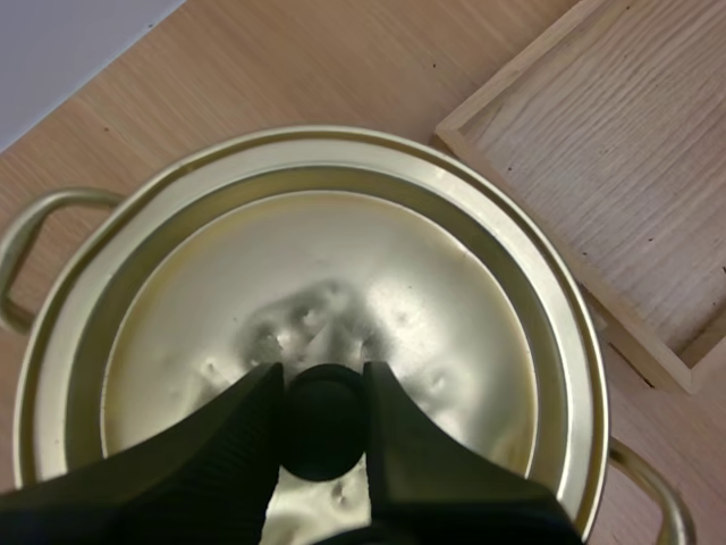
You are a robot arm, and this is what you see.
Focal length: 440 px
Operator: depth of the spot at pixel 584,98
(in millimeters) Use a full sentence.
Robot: The camera is separated from the spot at pixel 584,98 by 218 millimeters.
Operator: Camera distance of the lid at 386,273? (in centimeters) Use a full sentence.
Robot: From where the picture was taken, the lid at 386,273 is about 15 centimeters away.
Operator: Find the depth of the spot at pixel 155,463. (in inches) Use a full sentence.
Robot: Relative to the camera, the spot at pixel 155,463 sits at a depth of 3 inches.
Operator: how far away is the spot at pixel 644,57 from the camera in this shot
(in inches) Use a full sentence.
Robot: Relative to the camera, the spot at pixel 644,57 sits at a depth of 9 inches.
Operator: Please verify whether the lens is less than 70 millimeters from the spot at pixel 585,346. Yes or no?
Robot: No
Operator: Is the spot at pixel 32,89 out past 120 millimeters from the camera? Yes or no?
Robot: Yes
